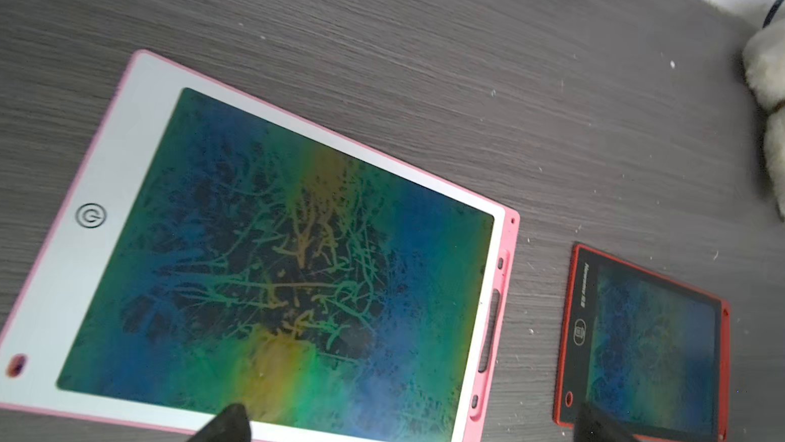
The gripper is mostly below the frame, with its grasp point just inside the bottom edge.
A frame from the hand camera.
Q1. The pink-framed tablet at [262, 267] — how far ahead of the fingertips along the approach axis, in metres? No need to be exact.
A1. 0.12 m.

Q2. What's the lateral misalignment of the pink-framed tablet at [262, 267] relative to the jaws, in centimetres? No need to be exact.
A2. Left 9 cm.

